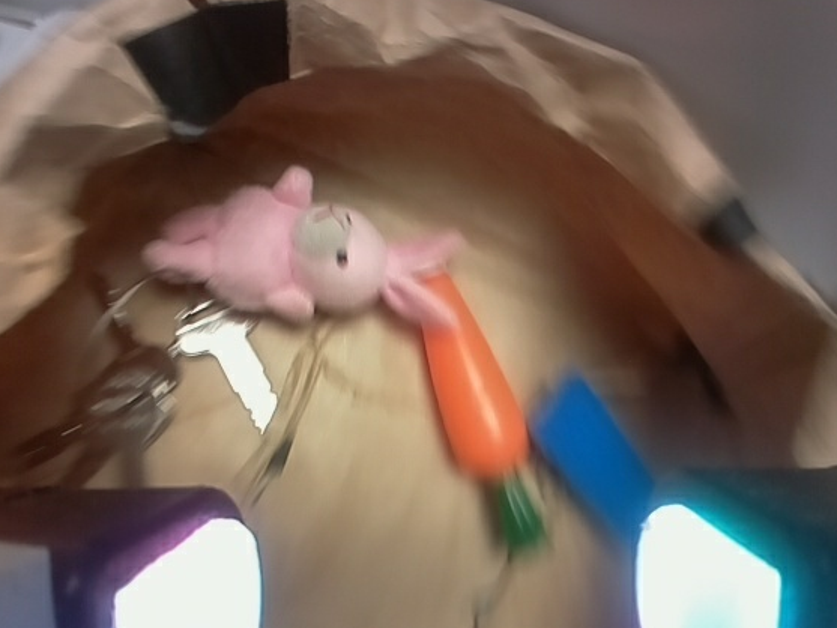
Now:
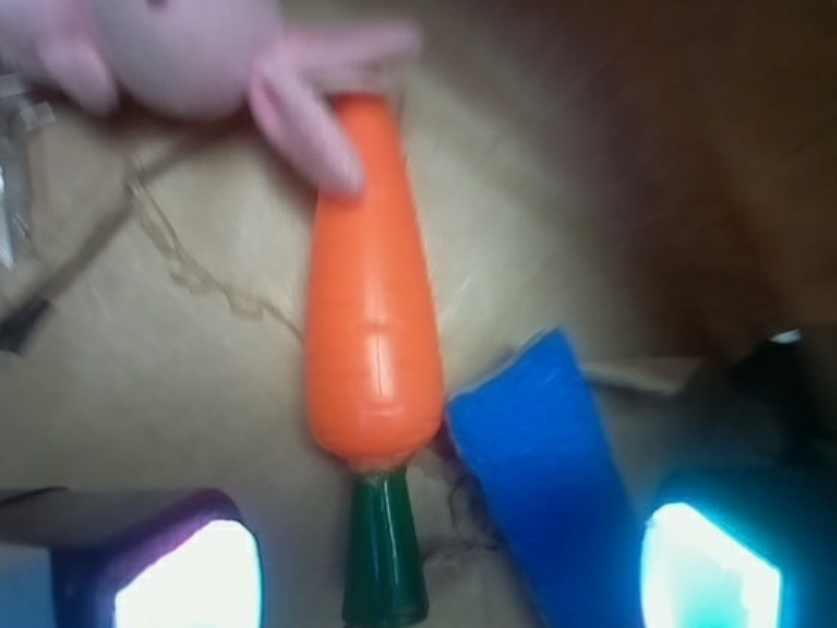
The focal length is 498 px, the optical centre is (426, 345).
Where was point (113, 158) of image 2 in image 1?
[302, 341]
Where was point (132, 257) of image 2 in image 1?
[325, 397]
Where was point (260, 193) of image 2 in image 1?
[383, 338]
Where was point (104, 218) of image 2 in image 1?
[302, 379]
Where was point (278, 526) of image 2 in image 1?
[451, 525]
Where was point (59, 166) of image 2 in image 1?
[266, 356]
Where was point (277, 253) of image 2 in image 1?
[403, 370]
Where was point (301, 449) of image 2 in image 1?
[450, 477]
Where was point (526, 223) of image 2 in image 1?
[532, 308]
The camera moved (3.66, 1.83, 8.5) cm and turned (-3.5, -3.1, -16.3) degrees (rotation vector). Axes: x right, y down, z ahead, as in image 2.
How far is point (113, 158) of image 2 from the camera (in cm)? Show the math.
In image 1: (302, 341)
Lens distortion: too large to triangulate
Estimated depth ≈ 11.2 cm
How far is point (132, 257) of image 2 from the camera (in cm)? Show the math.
In image 1: (325, 397)
Lens distortion: too large to triangulate
Estimated depth ≈ 11.2 cm
